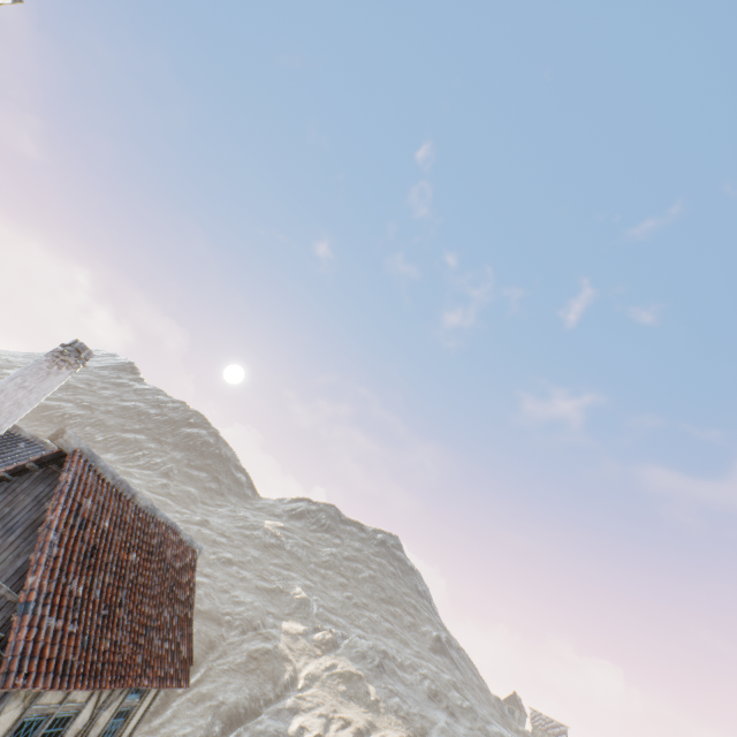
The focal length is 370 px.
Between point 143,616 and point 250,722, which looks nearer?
point 143,616

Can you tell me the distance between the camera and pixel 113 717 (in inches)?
332

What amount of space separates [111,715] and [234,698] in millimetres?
31427

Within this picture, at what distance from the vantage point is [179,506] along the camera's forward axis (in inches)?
2968

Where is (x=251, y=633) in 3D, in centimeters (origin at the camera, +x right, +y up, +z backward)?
(-1349, -3064, -4253)

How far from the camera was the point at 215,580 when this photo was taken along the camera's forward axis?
166ft

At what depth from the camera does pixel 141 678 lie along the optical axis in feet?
27.5

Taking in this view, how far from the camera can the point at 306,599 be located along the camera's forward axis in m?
59.8

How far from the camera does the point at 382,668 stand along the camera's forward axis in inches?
1971

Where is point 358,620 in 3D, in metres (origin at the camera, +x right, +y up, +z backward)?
(-1.77, -45.45, -66.56)

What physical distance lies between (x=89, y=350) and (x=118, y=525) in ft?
14.9

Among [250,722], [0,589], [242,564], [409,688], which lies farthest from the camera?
[242,564]

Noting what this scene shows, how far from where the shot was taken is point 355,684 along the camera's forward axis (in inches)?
1683

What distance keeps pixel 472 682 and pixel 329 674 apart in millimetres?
53082

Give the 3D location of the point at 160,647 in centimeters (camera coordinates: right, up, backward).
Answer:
(-534, -718, -947)

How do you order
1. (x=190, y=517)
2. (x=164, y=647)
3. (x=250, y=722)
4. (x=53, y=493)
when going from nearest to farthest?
(x=53, y=493)
(x=164, y=647)
(x=250, y=722)
(x=190, y=517)

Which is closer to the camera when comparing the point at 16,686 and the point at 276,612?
the point at 16,686

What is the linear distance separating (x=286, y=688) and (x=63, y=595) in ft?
136

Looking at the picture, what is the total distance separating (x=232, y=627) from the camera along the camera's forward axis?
138 ft

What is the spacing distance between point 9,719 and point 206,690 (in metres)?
33.9

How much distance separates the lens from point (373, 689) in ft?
144

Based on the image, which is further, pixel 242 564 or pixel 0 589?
pixel 242 564

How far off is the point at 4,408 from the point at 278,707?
1487 inches
